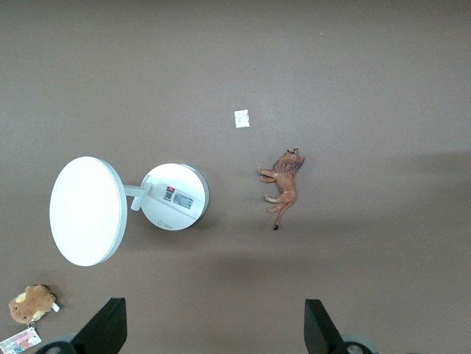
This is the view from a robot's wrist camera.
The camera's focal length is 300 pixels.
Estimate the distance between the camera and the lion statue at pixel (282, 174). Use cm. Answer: 52.0 cm
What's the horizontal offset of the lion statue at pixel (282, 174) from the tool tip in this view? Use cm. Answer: Right by 9.0 cm
